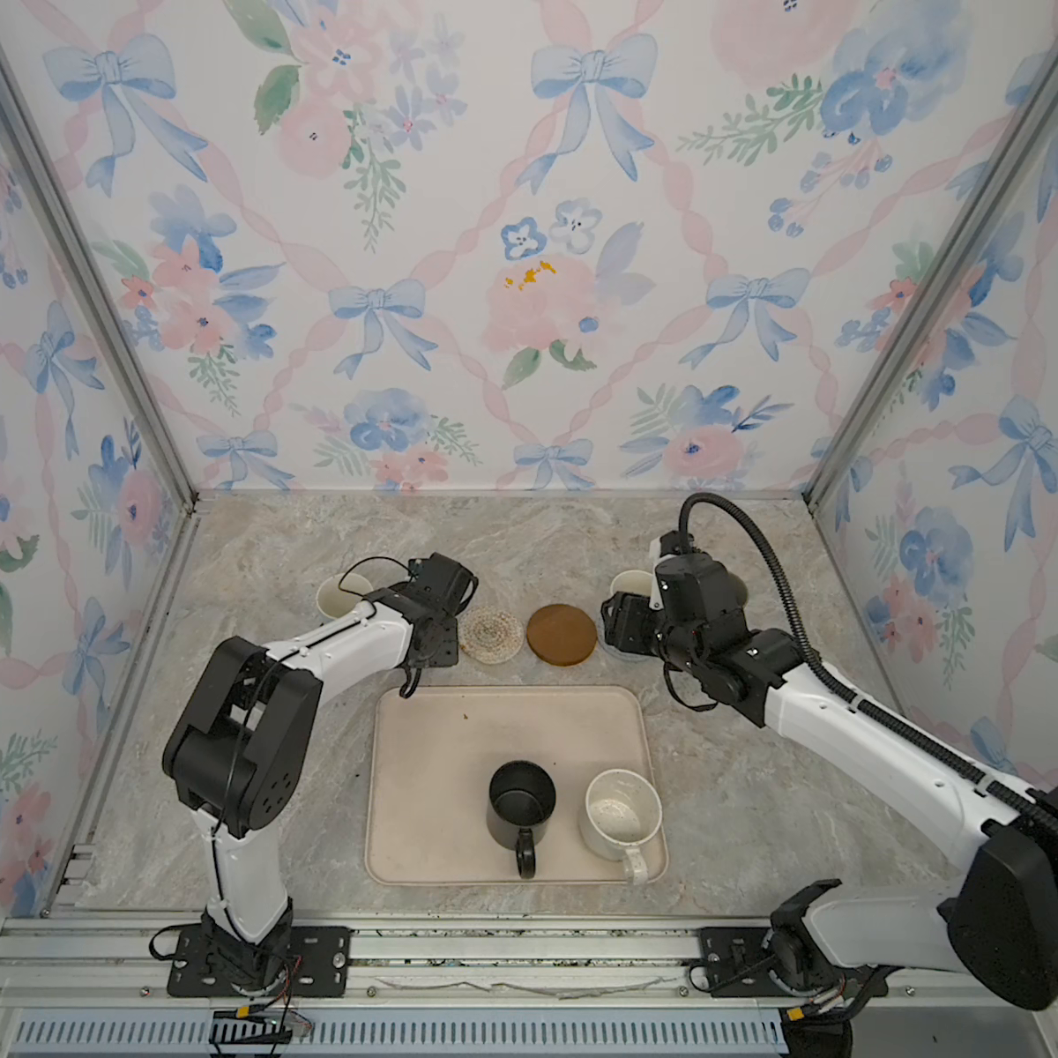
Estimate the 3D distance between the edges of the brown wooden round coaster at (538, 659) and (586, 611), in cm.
11.0
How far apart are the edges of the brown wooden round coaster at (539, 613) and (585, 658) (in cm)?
10.0
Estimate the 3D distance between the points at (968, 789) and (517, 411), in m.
0.830
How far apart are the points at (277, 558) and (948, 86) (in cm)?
110.7
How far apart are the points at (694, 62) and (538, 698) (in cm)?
82.2
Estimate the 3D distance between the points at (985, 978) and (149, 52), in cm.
115.3
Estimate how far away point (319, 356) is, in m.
1.042
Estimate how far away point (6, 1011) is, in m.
0.727
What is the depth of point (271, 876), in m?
0.622
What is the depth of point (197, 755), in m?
0.512
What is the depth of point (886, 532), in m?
1.072
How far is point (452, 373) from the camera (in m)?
1.067
